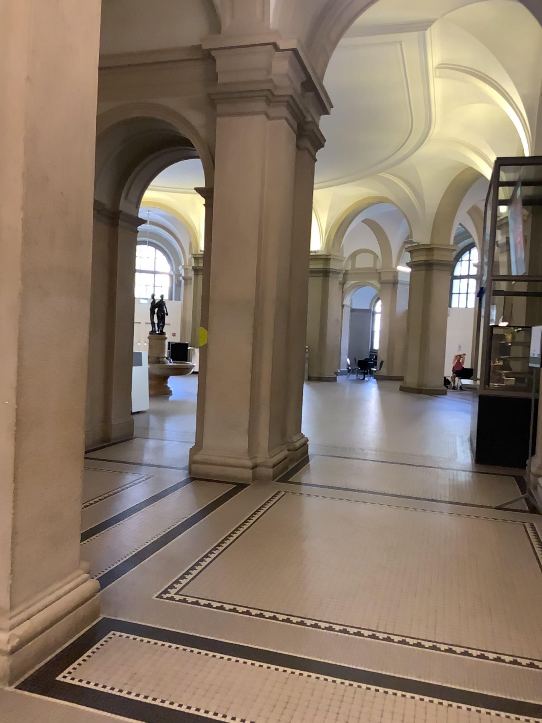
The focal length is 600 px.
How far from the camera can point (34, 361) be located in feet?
9.04

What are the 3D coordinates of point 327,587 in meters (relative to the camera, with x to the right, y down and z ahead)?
(0.36, 1.47, 3.78)

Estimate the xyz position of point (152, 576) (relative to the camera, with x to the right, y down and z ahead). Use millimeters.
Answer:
(-745, 1411, 3816)

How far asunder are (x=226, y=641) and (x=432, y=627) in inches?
45.6

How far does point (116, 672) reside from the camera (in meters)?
2.74

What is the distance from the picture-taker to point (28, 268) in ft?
8.91

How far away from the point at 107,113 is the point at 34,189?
84 cm

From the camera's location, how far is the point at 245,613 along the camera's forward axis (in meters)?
3.38

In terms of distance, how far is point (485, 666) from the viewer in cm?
296

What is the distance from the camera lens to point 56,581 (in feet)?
9.82

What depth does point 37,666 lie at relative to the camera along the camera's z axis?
273 centimetres

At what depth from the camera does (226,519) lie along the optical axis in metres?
4.97

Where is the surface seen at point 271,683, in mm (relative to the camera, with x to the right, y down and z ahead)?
(5, 1493, 2723)

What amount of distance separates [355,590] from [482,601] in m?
0.78

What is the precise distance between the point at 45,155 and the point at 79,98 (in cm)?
35

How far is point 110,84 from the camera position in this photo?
3287 mm
